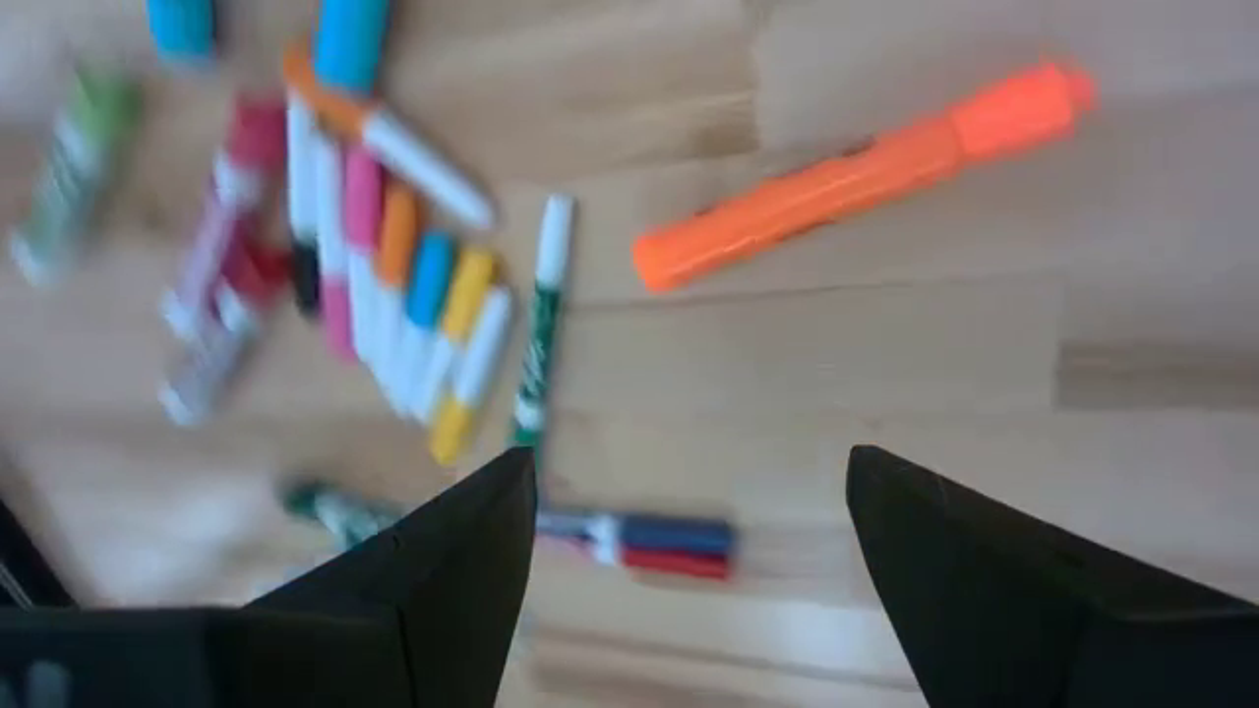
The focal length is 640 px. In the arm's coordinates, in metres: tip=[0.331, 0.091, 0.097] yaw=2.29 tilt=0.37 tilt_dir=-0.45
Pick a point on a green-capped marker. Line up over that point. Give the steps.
Green-capped marker: at (99, 117)
Where the gripper would land: (782, 259)
Offset right in the image ≈ -0.261 m
Offset up in the image ≈ 0.032 m
Image right, in the arm's axes = (cos(yaw), sin(yaw)) = (cos(2.29), sin(2.29)) = (-0.659, 0.752)
Image up, in the arm's axes = (-sin(yaw), cos(yaw)) = (-0.752, -0.659)
Move = offset right × image right + offset up × image up = -0.261 × (-0.659, 0.752) + 0.032 × (-0.752, -0.659) = (0.148, -0.217) m
Goal = tip + move = (0.331, 0.091) + (0.148, -0.217) = (0.479, -0.126) m
Distance to move = √(0.148² + (-0.217)²) = 0.263 m
Lined up before moving (within 0.02 m)? 0.263 ≥ 0.02, so no
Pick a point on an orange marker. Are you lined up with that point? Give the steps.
Orange marker: at (1016, 117)
Where the gripper would land: (782, 259)
Offset right in the image ≈ 0.051 m
Offset up in the image ≈ 0.047 m
Image right, in the arm's axes = (cos(yaw), sin(yaw)) = (cos(2.29), sin(2.29)) = (-0.659, 0.752)
Image up, in the arm's axes = (-sin(yaw), cos(yaw)) = (-0.752, -0.659)
Move = offset right × image right + offset up × image up = 0.051 × (-0.659, 0.752) + 0.047 × (-0.752, -0.659) = (-0.069, 0.007) m
Goal = tip + move = (0.331, 0.091) + (-0.069, 0.007) = (0.262, 0.098) m
Distance to move = √((-0.069)² + 0.007²) = 0.069 m
Lined up (within 0.02 m)? 0.069 ≥ 0.02, so no
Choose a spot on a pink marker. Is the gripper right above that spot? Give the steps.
Pink marker: at (364, 176)
Where the gripper would land: (782, 259)
Offset right in the image ≈ -0.144 m
Offset up in the image ≈ 0.016 m
Image right, in the arm's axes = (cos(yaw), sin(yaw)) = (cos(2.29), sin(2.29)) = (-0.659, 0.752)
Image up, in the arm's axes = (-sin(yaw), cos(yaw)) = (-0.752, -0.659)
Move = offset right × image right + offset up × image up = -0.144 × (-0.659, 0.752) + 0.016 × (-0.752, -0.659) = (0.083, -0.119) m
Goal = tip + move = (0.331, 0.091) + (0.083, -0.119) = (0.414, -0.028) m
Distance to move = √(0.083² + (-0.119)²) = 0.145 m
Lined up (within 0.02 m)? 0.145 ≥ 0.02, so no
